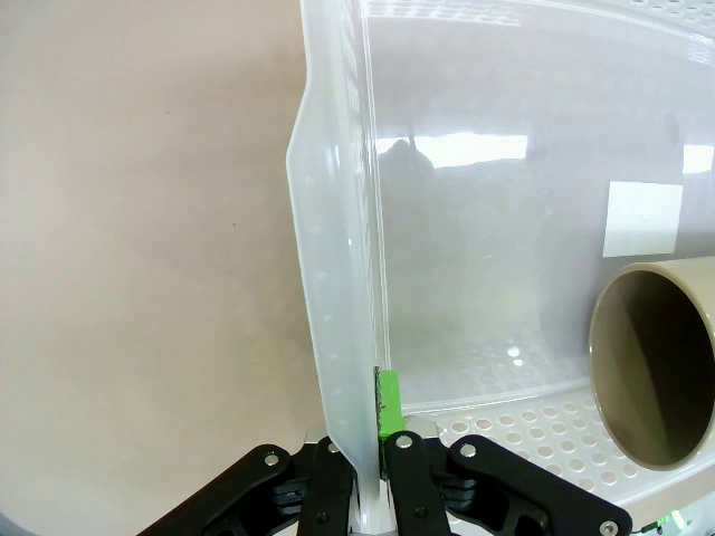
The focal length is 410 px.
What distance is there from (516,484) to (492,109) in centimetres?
14.4

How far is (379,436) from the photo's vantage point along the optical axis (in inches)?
3.97

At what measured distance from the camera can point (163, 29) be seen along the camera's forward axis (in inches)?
5.53

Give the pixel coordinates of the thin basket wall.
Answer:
(336, 280)

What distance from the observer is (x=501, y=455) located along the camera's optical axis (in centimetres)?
9.0

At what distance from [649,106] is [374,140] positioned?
15.3cm

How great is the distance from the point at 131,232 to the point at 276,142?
0.261ft

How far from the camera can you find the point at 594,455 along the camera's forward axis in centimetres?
17.7

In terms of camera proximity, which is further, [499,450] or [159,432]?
[159,432]

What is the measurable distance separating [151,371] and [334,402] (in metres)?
0.15

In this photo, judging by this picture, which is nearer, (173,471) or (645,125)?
(645,125)

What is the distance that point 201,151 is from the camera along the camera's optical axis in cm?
16.1

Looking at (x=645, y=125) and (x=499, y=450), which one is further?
(x=645, y=125)

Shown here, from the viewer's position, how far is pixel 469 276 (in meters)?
0.18

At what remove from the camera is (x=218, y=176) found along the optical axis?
0.544 ft

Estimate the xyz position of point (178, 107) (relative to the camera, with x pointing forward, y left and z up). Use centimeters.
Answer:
(15.3, 7.3, 7.3)

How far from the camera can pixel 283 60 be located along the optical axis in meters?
0.15

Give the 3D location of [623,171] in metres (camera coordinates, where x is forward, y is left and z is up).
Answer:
(0.171, -0.142, 0.054)
